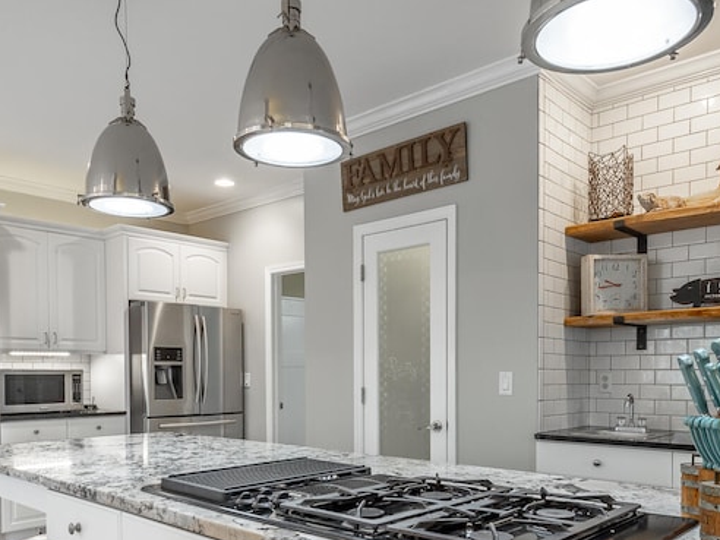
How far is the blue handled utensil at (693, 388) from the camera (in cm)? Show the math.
Edge pixels: (683, 354), (703, 415)
True span ≈ 11.1 cm
Span in the image = sqrt((703 - 683)^2 + (415 - 354)^2) = 64 px
Focal length ≈ 700 px
Distance from the camera = focal length * true span / span in the image = 700 * 11.1 / 64 = 121.4 cm
